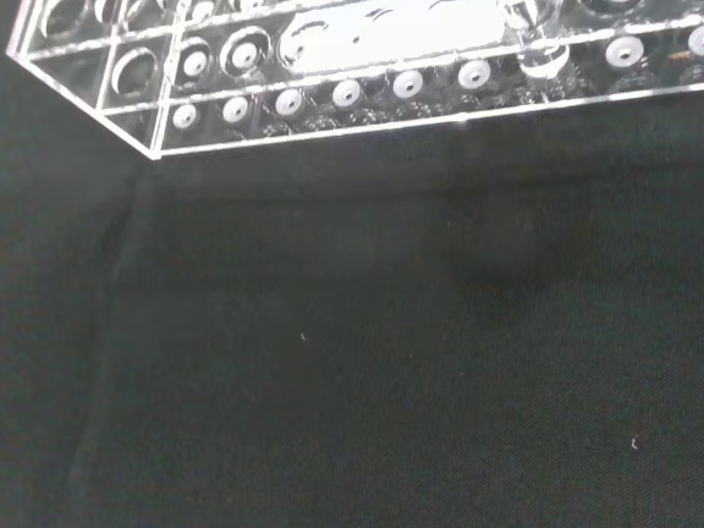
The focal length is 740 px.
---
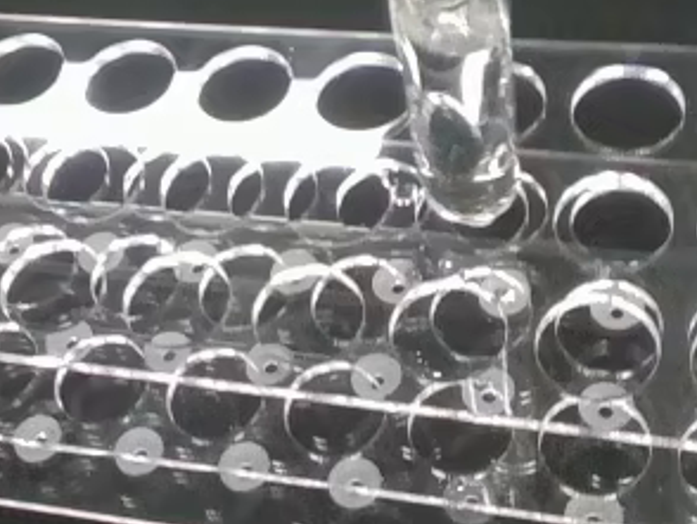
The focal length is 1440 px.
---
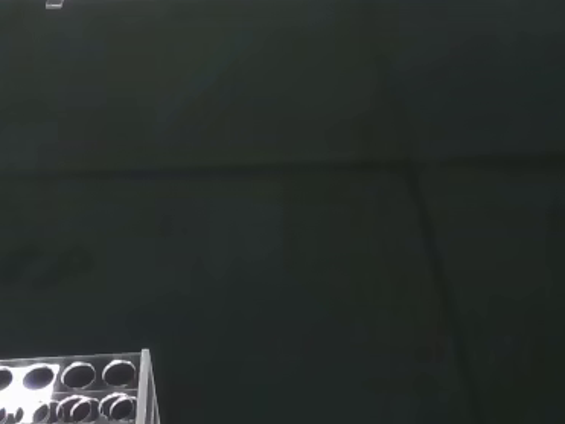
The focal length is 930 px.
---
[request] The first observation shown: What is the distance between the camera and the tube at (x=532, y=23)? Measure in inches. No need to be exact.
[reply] 9 inches
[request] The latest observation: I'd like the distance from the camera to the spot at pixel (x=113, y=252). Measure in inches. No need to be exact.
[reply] 29 inches
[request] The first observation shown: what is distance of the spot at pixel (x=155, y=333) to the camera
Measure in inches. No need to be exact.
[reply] 11 inches
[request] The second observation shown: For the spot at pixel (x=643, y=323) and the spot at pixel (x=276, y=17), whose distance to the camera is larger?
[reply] The spot at pixel (x=276, y=17)
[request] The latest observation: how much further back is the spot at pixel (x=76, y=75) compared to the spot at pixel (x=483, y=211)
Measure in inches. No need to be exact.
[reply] 6 inches
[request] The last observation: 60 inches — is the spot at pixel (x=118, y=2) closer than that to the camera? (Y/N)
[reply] Y
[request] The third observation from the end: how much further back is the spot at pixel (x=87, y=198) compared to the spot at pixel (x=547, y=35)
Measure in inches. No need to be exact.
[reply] 4 inches
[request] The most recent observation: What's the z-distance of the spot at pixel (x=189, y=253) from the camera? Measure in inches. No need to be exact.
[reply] 28 inches
